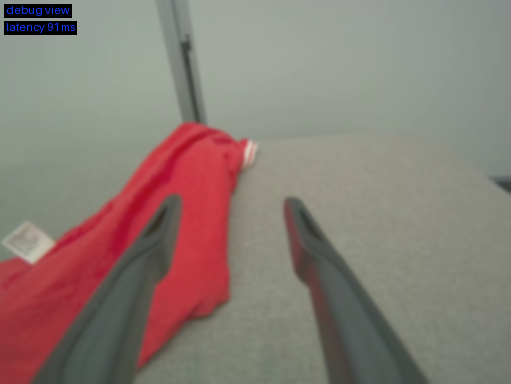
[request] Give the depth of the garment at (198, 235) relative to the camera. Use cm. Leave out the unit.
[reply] 21.7
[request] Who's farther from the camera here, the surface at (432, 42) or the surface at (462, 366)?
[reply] surface at (432, 42)
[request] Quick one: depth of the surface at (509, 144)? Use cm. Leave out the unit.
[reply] 72.4
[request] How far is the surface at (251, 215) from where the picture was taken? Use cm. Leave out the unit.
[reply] 27.5
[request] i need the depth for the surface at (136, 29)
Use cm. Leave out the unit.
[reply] 55.5
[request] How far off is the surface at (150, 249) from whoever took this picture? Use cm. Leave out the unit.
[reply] 7.7
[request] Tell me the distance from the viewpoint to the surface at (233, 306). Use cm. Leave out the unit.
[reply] 19.9
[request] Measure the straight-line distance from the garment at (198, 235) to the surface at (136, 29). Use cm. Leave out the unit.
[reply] 56.9
